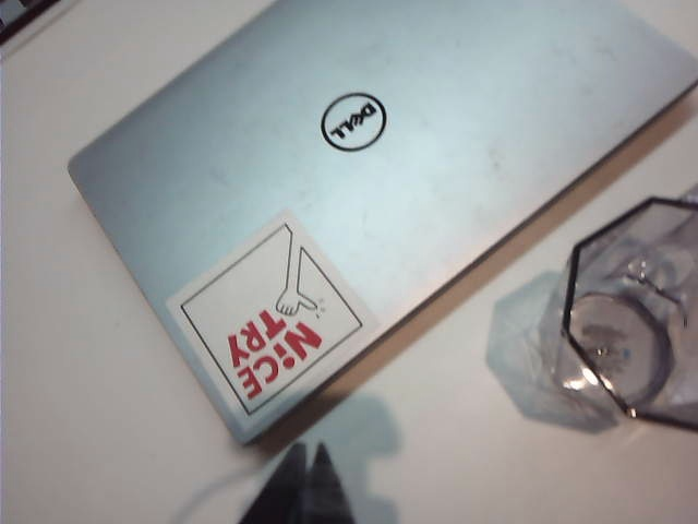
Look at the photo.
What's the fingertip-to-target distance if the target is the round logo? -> Estimated at 9.4 inches.
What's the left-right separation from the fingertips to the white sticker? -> From here, 1.5 inches to the left.
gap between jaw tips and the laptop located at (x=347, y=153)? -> 8.8 inches, roughly.
